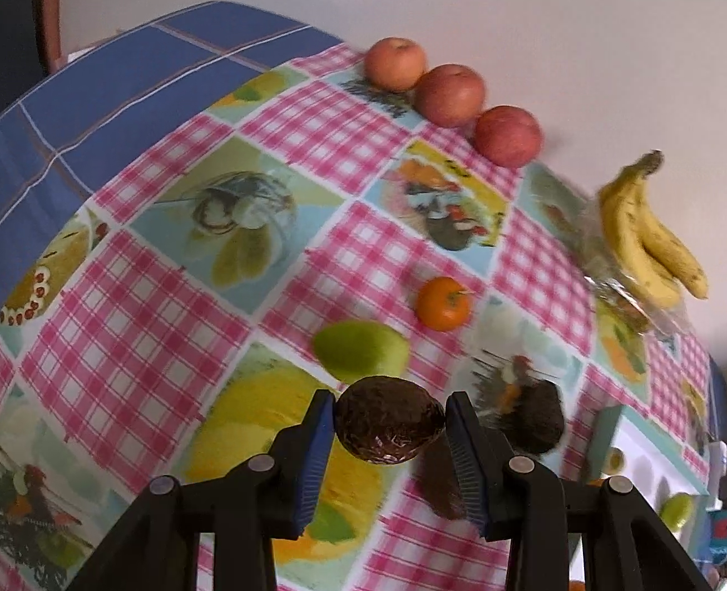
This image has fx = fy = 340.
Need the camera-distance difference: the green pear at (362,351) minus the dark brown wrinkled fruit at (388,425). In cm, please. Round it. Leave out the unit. 7
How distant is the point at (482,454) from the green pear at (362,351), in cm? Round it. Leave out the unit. 10
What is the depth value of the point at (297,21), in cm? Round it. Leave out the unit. 38
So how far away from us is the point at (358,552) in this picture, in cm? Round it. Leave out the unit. 15
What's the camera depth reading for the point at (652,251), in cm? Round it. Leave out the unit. 28
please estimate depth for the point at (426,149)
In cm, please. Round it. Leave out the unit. 31
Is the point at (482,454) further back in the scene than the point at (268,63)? Nope
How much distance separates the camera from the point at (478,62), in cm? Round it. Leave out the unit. 33
